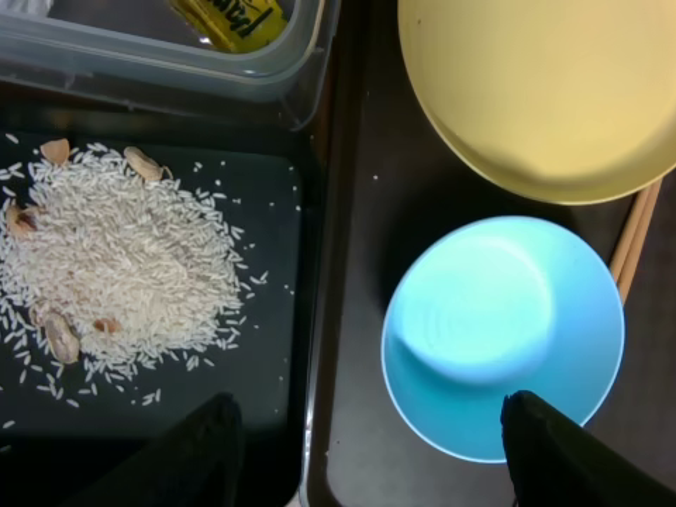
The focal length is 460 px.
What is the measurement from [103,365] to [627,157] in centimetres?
30.4

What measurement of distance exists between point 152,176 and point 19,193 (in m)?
0.064

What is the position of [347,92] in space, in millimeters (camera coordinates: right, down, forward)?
(5, -83, 236)

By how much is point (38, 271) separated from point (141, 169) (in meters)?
0.072

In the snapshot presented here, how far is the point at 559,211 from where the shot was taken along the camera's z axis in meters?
0.250

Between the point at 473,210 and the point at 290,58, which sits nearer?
the point at 290,58

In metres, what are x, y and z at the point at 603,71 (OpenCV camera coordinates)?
(0.146, -0.100, 0.240)

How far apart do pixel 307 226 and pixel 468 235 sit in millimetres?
86

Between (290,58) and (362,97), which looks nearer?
(290,58)

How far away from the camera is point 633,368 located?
26.3 centimetres

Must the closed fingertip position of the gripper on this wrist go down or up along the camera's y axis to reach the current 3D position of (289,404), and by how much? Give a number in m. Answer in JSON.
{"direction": "down", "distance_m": 0.050}

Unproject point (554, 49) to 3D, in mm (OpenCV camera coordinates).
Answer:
(117, -110, 238)

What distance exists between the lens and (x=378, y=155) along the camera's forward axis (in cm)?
24.1

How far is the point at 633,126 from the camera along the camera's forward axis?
0.796 feet

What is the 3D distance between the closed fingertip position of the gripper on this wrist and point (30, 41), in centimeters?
14.6

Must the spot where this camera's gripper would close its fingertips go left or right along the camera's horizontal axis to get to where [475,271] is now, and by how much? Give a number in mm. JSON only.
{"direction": "right", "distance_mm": 71}

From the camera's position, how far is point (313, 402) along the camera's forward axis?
25.6cm

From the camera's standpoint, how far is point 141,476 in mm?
62

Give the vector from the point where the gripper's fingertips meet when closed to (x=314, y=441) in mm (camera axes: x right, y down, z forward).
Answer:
(-18, 72, 164)

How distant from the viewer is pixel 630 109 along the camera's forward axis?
0.794ft

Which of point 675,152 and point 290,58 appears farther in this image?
point 675,152

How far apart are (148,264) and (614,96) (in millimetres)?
264

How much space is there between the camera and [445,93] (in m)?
0.236

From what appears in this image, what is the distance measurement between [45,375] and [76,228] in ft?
0.260

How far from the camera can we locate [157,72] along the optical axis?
0.606 feet
